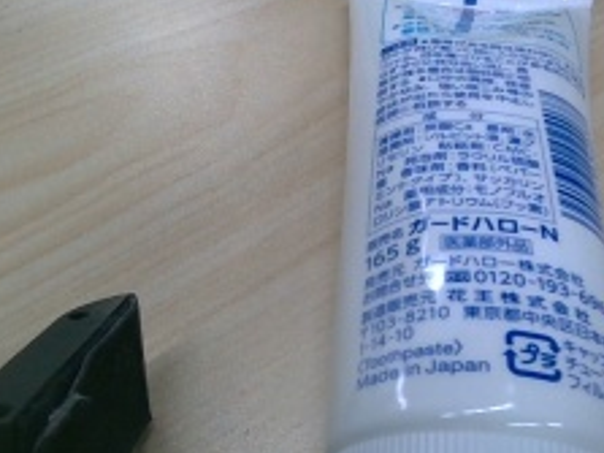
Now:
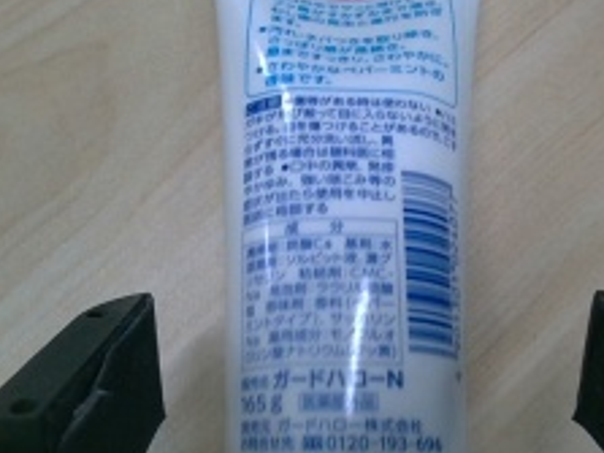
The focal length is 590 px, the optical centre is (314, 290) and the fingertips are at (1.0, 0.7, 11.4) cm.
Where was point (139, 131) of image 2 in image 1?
[263, 106]
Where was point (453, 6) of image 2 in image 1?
[570, 16]
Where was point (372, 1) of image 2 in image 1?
[492, 17]
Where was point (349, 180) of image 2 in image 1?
[486, 89]
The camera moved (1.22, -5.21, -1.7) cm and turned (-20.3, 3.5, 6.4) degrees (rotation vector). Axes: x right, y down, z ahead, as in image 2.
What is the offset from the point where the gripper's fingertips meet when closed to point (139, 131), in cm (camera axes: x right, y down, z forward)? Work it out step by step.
Same point in image 1: (263, 106)
Lens distortion: small
With the camera's turn undone = (263, 106) rotated by (20.3, -3.5, -6.4) degrees = (174, -156)
Shift in y = -156 - 131 = -287 px
Pixels from centre = -156 - 290 = -446 px
Depth = (focal length * move down - pixels from centre * move ahead) / shift = (590 * (-5.21) - (-446) * (-1.7)) / (-287) = (-3073.9 - 758.2) / (-287) = -3832.1 / (-287) = 13.4 cm
Right of the camera = (x - centre x) * depth / focal length = (139 - 314) * 13.4 / 590 = -4.0 cm
Down from the camera = (y - centre y) * depth / focal length = (131 - 290) * 13.4 / 590 = -3.6 cm
Offset = (right, down, depth) - fingertips = (-4.0, -3.6, 13.4) - (1.0, 0.7, 11.4) = (-5.0, -4.3, 2.0) cm
Would the fingertips close on that exact spot? no
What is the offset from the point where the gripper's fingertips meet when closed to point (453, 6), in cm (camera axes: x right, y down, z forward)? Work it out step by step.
Same point in image 1: (570, 16)
Lens distortion: small
With the camera's turn undone = (570, 16) rotated by (20.3, -3.5, -6.4) degrees = (542, -327)
Shift in y = -327 - 6 = -333 px
Pixels from centre = -327 - 290 = -617 px
Depth = (focal length * move down - pixels from centre * move ahead) / shift = (590 * (-5.21) - (-617) * (-1.7)) / (-333) = (-3073.9 - 1048.9) / (-333) = -4122.8 / (-333) = 12.4 cm
Right of the camera = (x - centre x) * depth / focal length = (453 - 314) * 12.4 / 590 = 2.9 cm
Down from the camera = (y - centre y) * depth / focal length = (6 - 290) * 12.4 / 590 = -6.0 cm
Offset = (right, down, depth) - fingertips = (2.9, -6.0, 12.4) - (1.0, 0.7, 11.4) = (1.9, -6.7, 1.0) cm
Would the fingertips close on that exact spot? no
